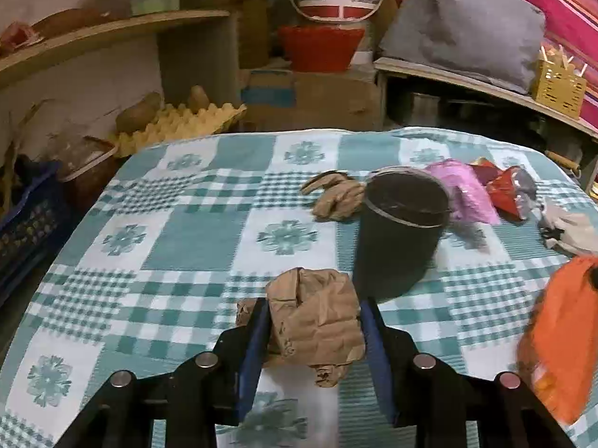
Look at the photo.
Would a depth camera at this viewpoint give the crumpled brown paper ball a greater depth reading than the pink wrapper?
no
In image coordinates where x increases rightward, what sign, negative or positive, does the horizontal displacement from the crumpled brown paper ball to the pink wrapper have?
positive
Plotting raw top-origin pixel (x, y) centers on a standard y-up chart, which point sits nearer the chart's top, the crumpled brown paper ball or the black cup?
the crumpled brown paper ball
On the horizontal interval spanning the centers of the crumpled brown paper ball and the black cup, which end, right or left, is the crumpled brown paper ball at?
left
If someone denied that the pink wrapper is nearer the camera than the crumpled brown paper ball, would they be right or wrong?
right
